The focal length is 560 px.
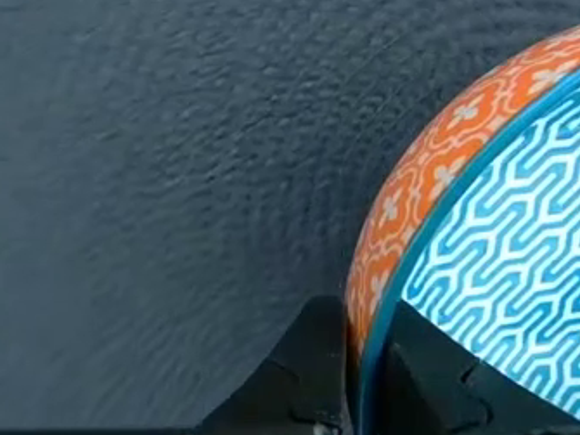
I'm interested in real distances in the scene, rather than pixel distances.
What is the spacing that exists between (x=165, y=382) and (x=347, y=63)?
0.10m

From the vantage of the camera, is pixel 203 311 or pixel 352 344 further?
pixel 203 311

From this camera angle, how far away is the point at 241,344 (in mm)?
158

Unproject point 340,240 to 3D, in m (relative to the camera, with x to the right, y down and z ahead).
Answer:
(0.014, 0.006, 0.155)

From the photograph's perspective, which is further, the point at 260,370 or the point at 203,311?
the point at 203,311

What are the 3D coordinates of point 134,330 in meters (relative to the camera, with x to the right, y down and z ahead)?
(-0.043, 0.031, 0.157)

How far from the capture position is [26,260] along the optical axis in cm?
15.6

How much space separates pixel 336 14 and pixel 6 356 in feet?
0.43

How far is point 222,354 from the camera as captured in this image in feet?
0.52

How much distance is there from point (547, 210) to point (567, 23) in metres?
0.07

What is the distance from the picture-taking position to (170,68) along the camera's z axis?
15.2cm

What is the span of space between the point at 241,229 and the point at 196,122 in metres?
0.03

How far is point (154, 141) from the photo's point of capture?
0.503ft

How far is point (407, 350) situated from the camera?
80mm

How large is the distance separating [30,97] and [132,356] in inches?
2.97

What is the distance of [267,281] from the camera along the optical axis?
15.6 centimetres

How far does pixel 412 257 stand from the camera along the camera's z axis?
3.43 inches

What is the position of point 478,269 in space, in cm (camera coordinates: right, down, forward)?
(3.9, 1.1, 11.6)

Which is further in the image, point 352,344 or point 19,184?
point 19,184

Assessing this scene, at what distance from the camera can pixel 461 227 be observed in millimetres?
114

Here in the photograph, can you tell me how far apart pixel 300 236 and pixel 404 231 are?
68mm
